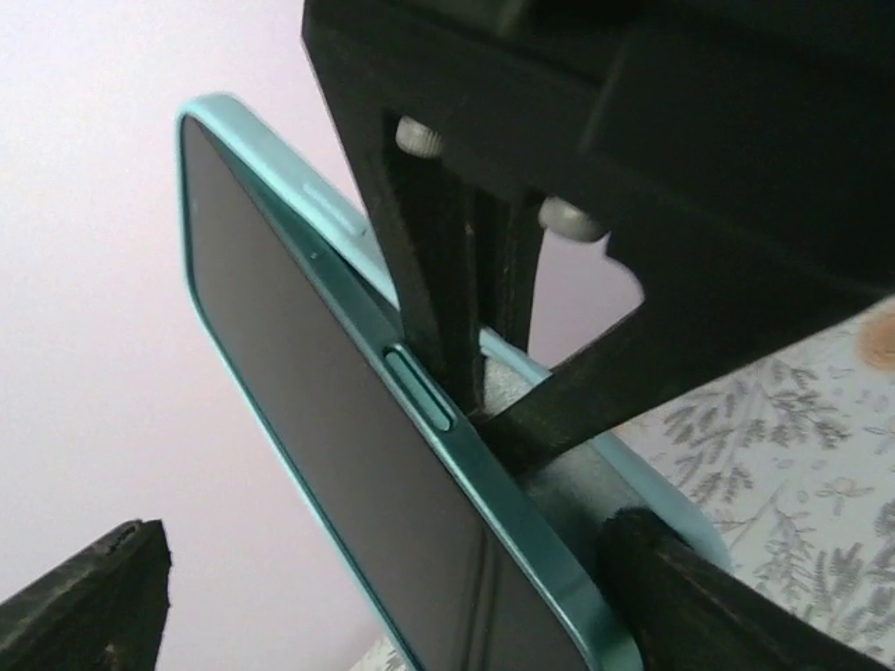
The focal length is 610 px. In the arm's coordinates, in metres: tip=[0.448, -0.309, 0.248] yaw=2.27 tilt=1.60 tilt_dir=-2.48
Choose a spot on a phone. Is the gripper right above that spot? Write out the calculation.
Phone: pixel (478, 587)
Spot straight below the gripper: (472, 617)
Error right in the picture ≈ 0.004 m
Error up in the picture ≈ 0.002 m
Picture right, in the arm's axes = (cos(yaw), sin(yaw)) = (cos(2.27), sin(2.27)) = (-0.644, 0.765)
Picture up, in the arm's axes = (-sin(yaw), cos(yaw)) = (-0.765, -0.644)
Move = error right × picture right + error up × picture up = 0.004 × (-0.644, 0.765) + 0.002 × (-0.765, -0.644) = (-0.004, 0.002) m
Target = tip + move = (0.448, -0.309) + (-0.004, 0.002) = (0.444, -0.307) m
Distance to move = √((-0.004)² + 0.002²) = 0.004 m
Lined up (within 0.02 m)? 0.004 < 0.02, so yes
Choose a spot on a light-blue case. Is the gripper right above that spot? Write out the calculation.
Light-blue case: pixel (578, 604)
Spot straight below the gripper: (472, 617)
Error right in the picture ≈ 0.020 m
Error up in the picture ≈ -0.013 m, after correcting for the viewing angle (in raw pixels, the point is above the landing spot)
Picture right, in the arm's axes = (cos(yaw), sin(yaw)) = (cos(2.27), sin(2.27)) = (-0.644, 0.765)
Picture up, in the arm's axes = (-sin(yaw), cos(yaw)) = (-0.765, -0.644)
Move = error right × picture right + error up × picture up = 0.020 × (-0.644, 0.765) + (-0.013) × (-0.765, -0.644) = (-0.003, 0.024) m
Target = tip + move = (0.448, -0.309) + (-0.003, 0.024) = (0.445, -0.285) m
Distance to move = √((-0.003)² + 0.024²) = 0.024 m
Lined up (within 0.02 m)? 0.024 ≥ 0.02, so no
